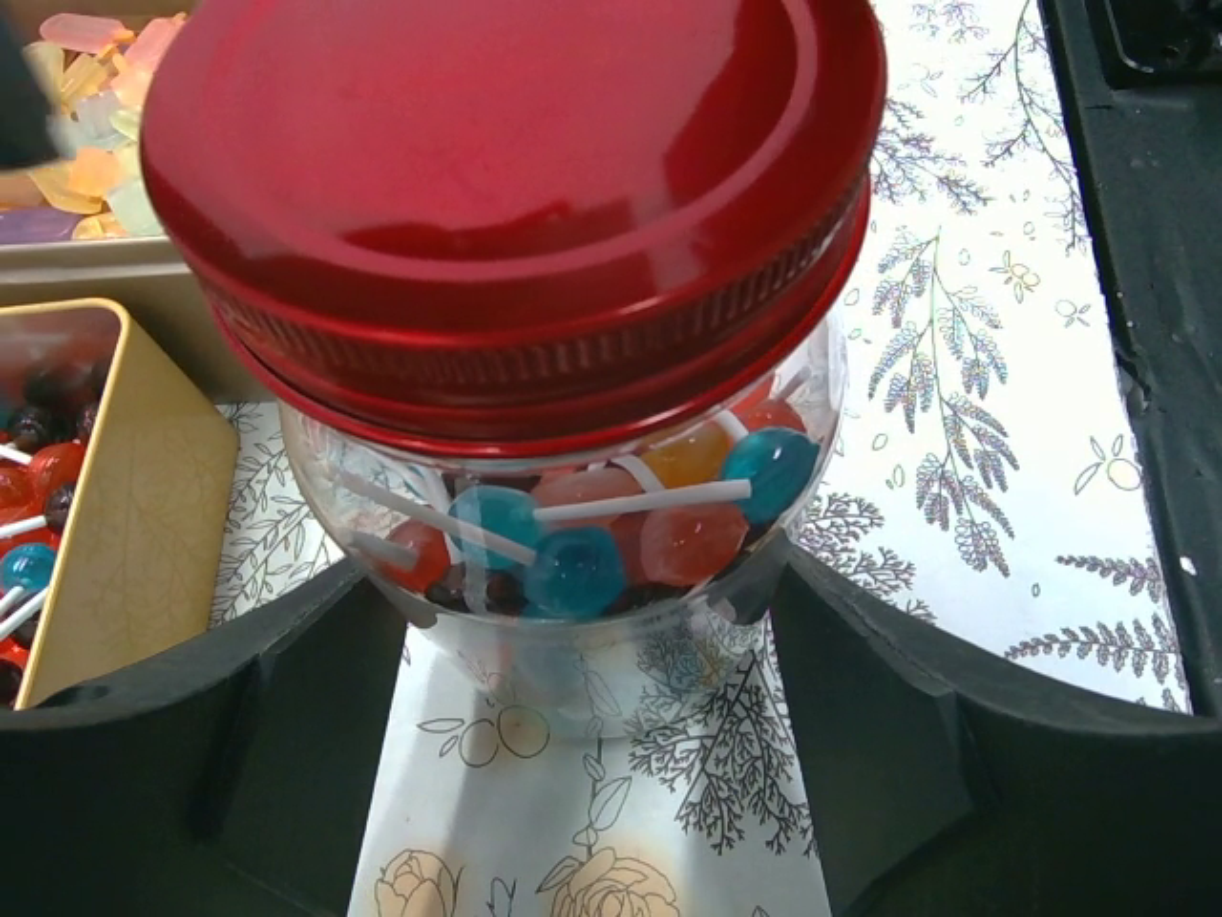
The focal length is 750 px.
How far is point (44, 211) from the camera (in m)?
0.236
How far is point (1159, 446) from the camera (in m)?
0.187
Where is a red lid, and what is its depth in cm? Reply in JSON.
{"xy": [485, 228], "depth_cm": 5.3}
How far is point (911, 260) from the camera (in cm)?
21.7
